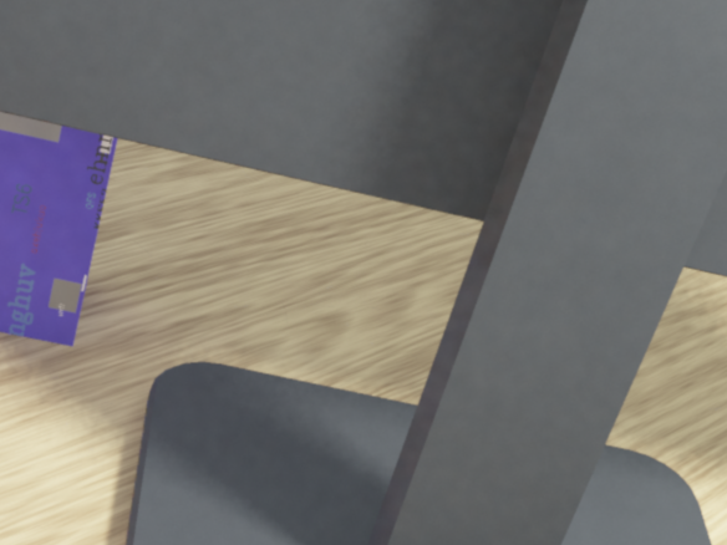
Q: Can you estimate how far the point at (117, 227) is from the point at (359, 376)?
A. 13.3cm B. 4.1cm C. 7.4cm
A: A. 13.3cm
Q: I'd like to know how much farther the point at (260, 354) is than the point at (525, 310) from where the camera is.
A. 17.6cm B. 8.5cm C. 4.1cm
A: A. 17.6cm
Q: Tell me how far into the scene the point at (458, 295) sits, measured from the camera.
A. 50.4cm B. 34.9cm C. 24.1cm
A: A. 50.4cm
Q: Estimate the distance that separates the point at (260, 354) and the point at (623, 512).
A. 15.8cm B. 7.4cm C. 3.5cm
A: A. 15.8cm
